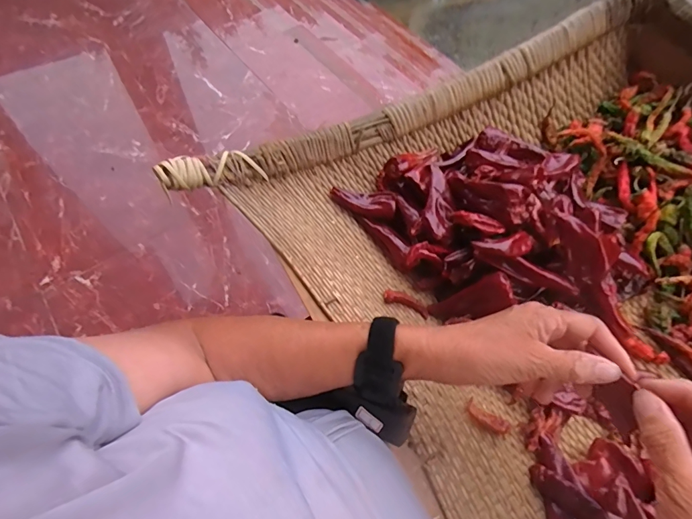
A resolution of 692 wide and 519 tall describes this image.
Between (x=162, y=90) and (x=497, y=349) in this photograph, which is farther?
(x=162, y=90)

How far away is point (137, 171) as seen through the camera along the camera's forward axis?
1.058m

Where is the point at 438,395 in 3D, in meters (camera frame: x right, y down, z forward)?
(0.090, 0.132, 0.395)

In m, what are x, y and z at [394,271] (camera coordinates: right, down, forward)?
(0.056, 0.014, 0.472)

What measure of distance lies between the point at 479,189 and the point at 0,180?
116.2 centimetres

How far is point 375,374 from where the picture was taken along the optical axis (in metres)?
0.311

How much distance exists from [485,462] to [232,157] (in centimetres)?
39.5

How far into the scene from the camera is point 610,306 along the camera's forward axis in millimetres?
413

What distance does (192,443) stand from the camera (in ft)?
0.712

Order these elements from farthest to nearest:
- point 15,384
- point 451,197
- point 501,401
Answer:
1. point 451,197
2. point 501,401
3. point 15,384

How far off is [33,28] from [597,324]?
1.578 metres

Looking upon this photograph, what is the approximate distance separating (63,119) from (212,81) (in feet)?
1.380

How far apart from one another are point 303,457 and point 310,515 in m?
0.035

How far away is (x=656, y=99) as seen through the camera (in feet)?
1.713

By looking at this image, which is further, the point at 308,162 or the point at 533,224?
the point at 308,162

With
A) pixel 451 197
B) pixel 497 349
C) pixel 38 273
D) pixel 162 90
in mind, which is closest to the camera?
pixel 497 349

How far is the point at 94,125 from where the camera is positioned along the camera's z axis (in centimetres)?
110.8

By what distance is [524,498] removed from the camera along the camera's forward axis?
14.30 inches

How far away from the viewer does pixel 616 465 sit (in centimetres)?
36.2

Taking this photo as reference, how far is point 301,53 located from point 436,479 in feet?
4.446

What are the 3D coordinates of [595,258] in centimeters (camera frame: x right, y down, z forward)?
(23.4, -0.1, 38.4)

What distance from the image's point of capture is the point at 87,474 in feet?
0.594
